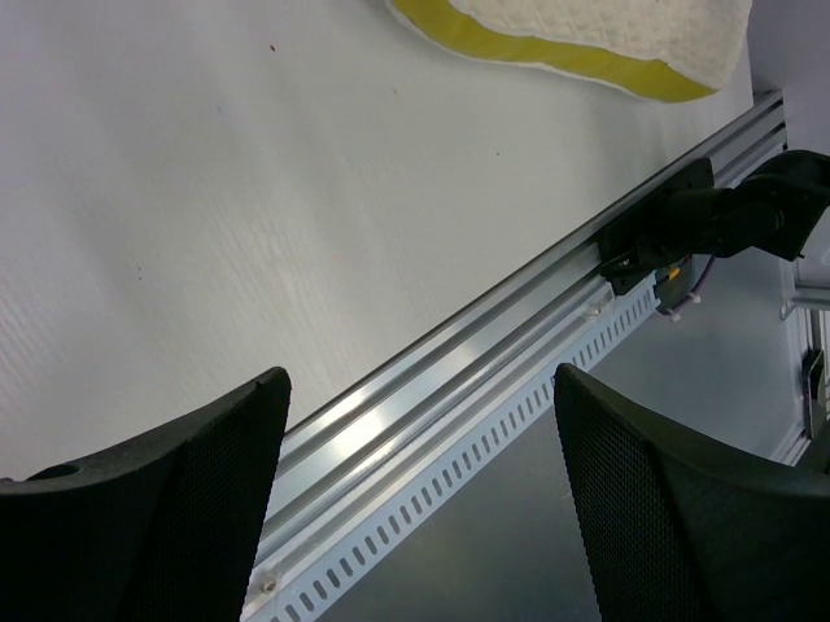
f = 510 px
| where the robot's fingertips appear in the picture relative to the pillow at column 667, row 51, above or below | Below. |
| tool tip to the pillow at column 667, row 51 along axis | 285 mm. |
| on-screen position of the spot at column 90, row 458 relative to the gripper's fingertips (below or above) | Below. |
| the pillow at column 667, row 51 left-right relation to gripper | Right. |
